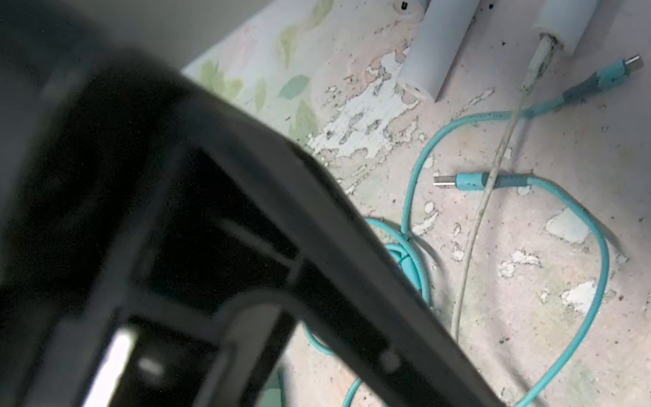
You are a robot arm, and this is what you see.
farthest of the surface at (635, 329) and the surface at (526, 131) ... surface at (526, 131)
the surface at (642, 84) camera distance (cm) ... 22.9
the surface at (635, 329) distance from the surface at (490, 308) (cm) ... 7.3
